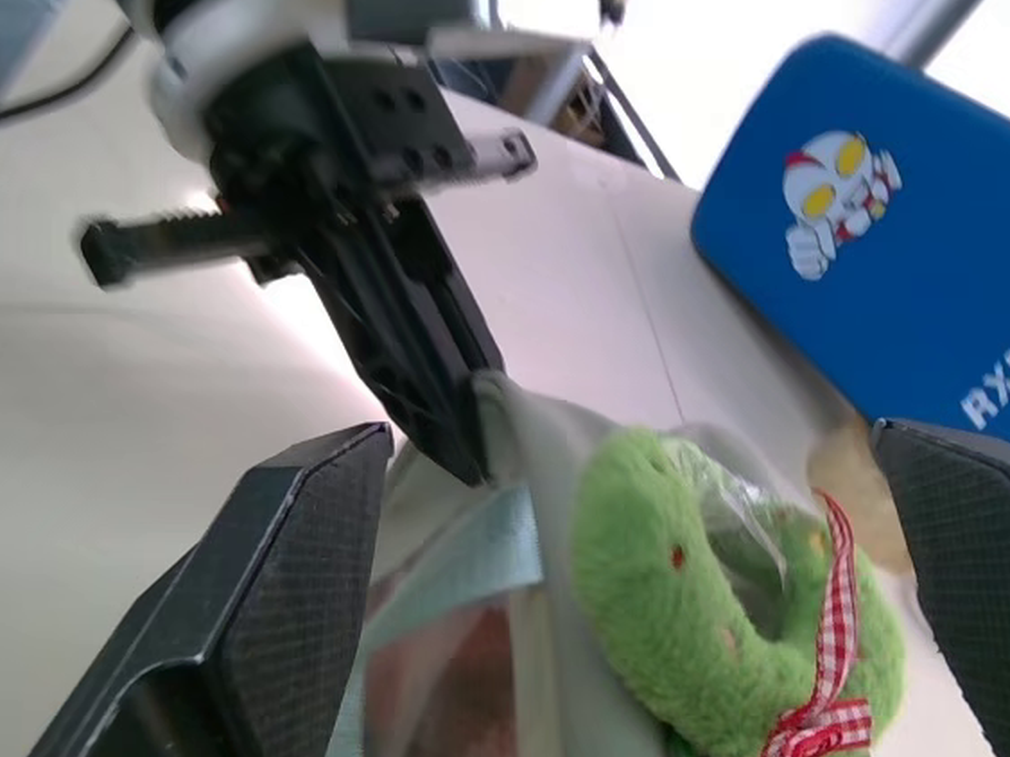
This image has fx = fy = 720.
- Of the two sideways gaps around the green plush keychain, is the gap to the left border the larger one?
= yes
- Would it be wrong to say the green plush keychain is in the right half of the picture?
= no
